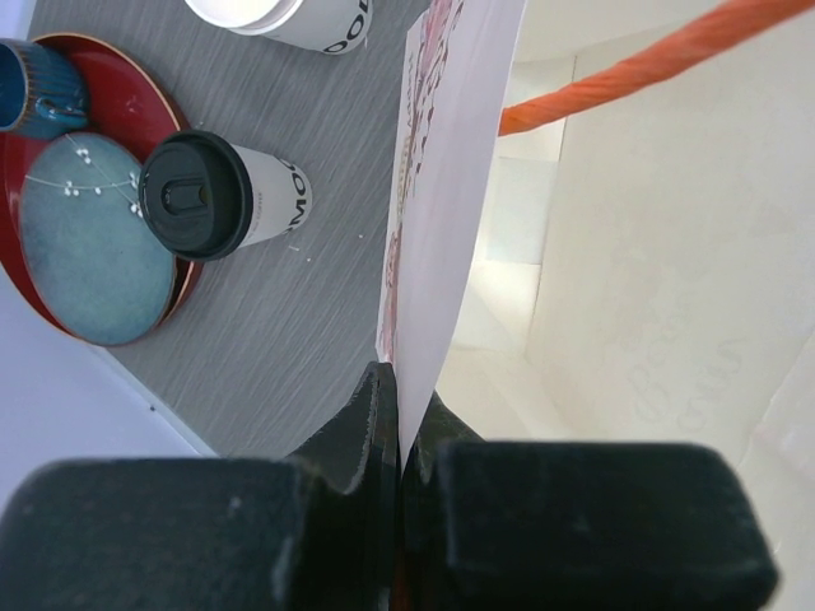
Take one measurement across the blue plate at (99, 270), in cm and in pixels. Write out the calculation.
Physical size ≈ 20.6 cm
Opposite edges: (56, 142), (130, 341)
Size in the image = √((130 − 56)² + (341 − 142)²) = 212 px
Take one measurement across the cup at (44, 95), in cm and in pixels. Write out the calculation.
Physical size ≈ 8.1 cm
Opposite edges: (44, 47), (44, 139)
Size in the image = 139 − 47 = 92 px
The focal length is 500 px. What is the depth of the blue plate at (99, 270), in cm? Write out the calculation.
Distance from the camera = focal length × physical size / size in the image = 500 × 20.6 / 212 = 48.6 cm
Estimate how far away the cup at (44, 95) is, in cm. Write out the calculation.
Distance from the camera = focal length × physical size / size in the image = 500 × 8.1 / 92 = 44.0 cm
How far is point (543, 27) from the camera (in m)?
0.34
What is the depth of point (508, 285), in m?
0.39
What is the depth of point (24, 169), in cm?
52.8
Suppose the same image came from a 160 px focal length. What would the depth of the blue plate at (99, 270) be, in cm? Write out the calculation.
Distance from the camera = focal length × physical size / size in the image = 160 × 20.6 / 212 = 15.5 cm
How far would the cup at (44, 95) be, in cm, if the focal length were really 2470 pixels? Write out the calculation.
Distance from the camera = focal length × physical size / size in the image = 2470 × 8.1 / 92 = 217.5 cm
